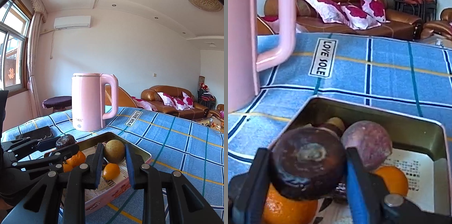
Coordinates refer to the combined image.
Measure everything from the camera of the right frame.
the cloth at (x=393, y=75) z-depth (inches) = 15
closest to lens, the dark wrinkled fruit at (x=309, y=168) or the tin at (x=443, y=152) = dark wrinkled fruit
